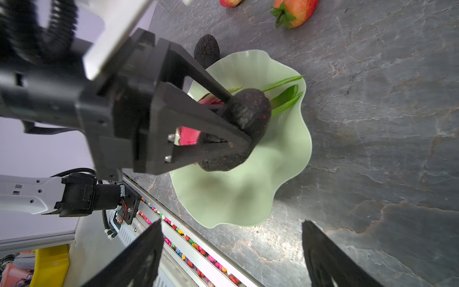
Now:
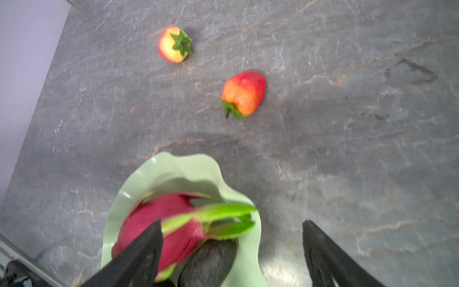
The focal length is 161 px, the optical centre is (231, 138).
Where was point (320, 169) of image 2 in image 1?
[386, 56]
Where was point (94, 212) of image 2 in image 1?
hidden
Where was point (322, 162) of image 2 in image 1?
[388, 48]
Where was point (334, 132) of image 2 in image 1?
[408, 13]
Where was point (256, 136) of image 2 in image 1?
[308, 45]
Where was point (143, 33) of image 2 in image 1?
out of view
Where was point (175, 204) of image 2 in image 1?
hidden
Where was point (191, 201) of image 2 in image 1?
hidden
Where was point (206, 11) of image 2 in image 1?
out of view
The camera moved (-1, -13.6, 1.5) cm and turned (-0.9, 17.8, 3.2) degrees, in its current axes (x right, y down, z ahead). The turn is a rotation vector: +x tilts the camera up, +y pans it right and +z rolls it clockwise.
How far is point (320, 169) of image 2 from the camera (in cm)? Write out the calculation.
Match in image 1: (386, 56)
Lens distortion: small, but non-square pixels can throw off triangulation
Estimated depth ≈ 20.9 cm
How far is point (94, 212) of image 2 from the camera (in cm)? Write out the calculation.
Match in image 1: hidden, so can't triangulate
Estimated depth ≈ 32.7 cm
